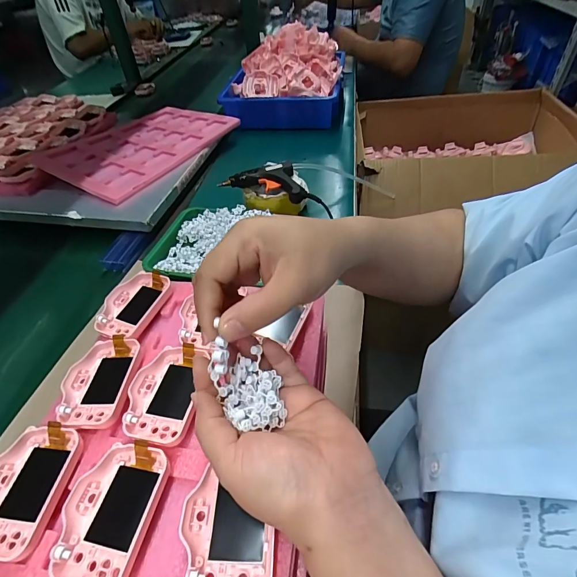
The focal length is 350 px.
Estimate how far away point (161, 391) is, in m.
0.293
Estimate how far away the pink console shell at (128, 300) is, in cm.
37.9
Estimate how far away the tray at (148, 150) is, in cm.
73.6
